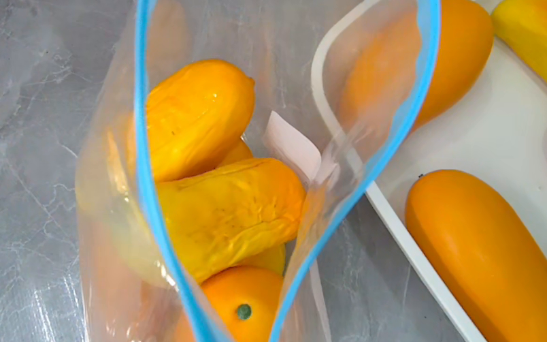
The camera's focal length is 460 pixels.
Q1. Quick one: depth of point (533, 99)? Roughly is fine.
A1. 40cm

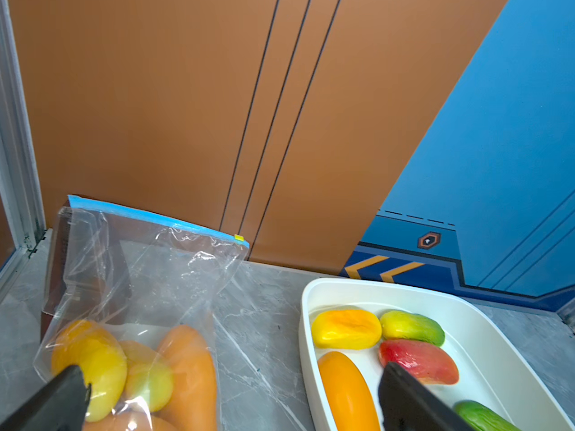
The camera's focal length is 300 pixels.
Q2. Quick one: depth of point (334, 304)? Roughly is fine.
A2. 55cm

